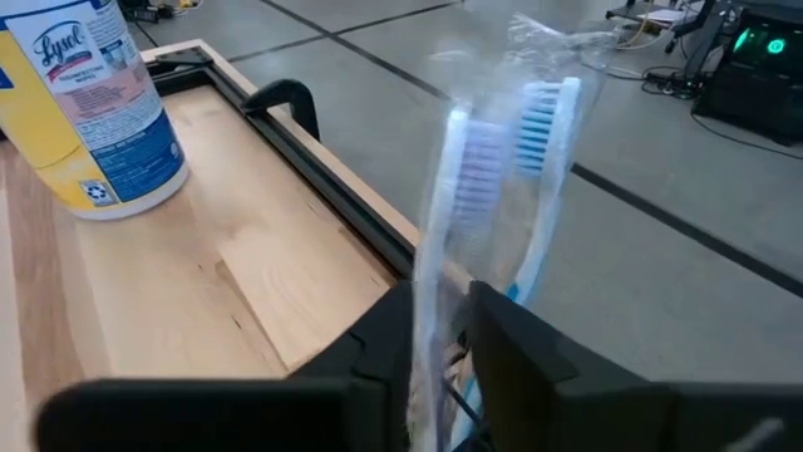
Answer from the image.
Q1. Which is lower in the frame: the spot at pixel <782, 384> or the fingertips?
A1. the spot at pixel <782, 384>

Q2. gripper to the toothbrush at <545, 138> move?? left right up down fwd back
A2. 29 mm right, then 39 mm up, then 18 mm forward

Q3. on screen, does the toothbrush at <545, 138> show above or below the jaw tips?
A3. above

